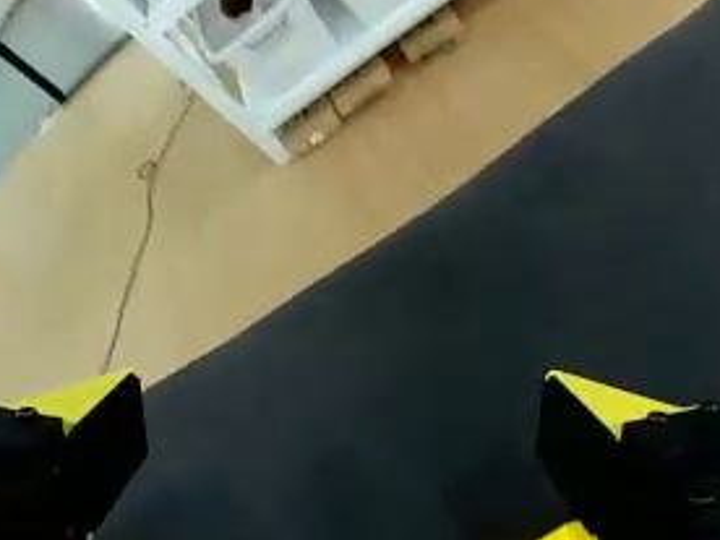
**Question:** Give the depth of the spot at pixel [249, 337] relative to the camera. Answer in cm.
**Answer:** 26.7 cm.

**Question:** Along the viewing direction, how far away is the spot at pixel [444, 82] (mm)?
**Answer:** 1318 mm.

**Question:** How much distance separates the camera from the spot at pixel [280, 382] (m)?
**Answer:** 0.247 m.

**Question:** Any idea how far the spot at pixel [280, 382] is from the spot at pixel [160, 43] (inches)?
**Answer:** 44.0 in.

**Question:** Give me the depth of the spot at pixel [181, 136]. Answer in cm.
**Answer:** 186.1 cm.

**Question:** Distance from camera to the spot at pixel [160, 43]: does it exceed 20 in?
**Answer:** Yes.

